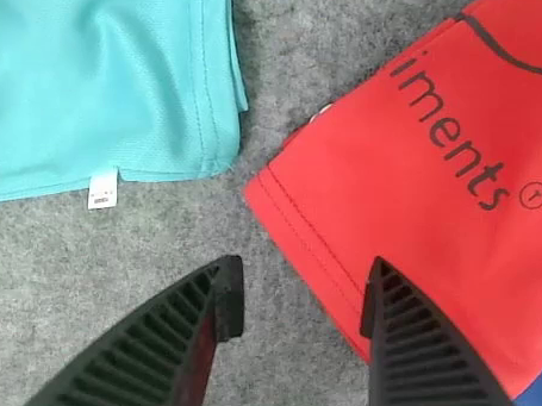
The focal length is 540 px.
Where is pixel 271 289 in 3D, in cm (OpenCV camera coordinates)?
(0.0, 4.3, 26.9)

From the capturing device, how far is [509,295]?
22.1 centimetres

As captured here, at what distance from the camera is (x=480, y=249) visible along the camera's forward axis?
0.222 meters

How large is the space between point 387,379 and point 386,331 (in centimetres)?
1.6

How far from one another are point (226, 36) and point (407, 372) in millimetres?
169

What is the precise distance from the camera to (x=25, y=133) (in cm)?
23.0

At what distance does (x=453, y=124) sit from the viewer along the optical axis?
21.7cm

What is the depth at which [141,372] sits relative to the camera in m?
0.093

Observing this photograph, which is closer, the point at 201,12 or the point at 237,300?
the point at 237,300

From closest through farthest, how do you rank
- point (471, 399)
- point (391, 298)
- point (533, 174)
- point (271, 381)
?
1. point (471, 399)
2. point (391, 298)
3. point (533, 174)
4. point (271, 381)

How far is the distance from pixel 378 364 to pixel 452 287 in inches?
5.54

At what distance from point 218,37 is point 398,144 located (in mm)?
87

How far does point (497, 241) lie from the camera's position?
221 millimetres

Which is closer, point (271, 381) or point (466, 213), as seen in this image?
point (466, 213)

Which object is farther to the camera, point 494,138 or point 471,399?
point 494,138

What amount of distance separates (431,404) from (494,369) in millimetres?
158

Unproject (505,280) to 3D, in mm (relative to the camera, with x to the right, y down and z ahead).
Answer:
(97, 32, 221)

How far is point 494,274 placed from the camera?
22.2 cm

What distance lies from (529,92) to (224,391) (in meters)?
0.201

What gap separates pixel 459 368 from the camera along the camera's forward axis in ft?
0.309

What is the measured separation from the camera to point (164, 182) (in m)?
0.254

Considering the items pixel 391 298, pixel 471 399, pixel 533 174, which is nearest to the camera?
pixel 471 399

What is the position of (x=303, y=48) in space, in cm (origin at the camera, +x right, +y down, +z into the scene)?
(1.5, -7.1, 24.3)
